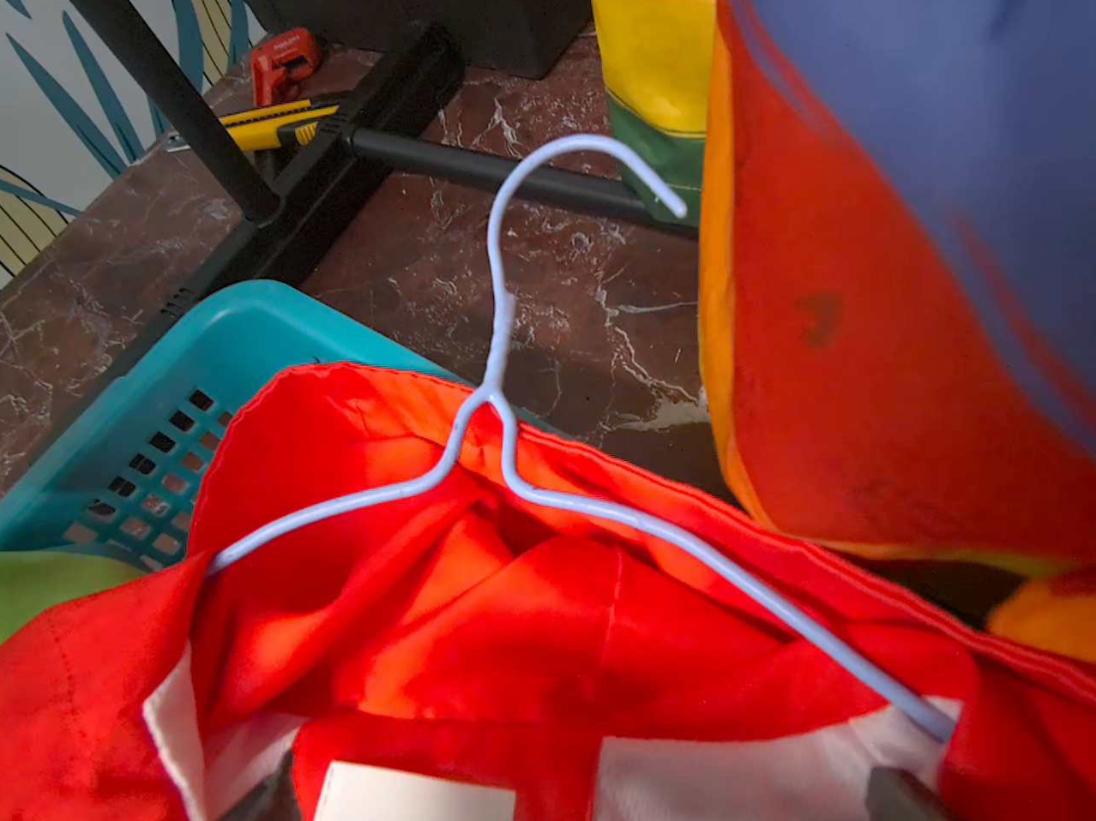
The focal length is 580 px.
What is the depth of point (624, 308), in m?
0.326
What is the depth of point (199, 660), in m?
0.142
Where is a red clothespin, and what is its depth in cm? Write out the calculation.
Position in the image: (289, 58)
Endpoints: (254, 80), (322, 51)
Size in the image = √((322 − 254)² + (80 − 51)²) = 74 px
Physical size ≈ 6.2 cm
Depth = focal length × physical size / size in the image = 580 × 6.2 / 74 = 48.6 cm
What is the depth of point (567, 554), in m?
0.148
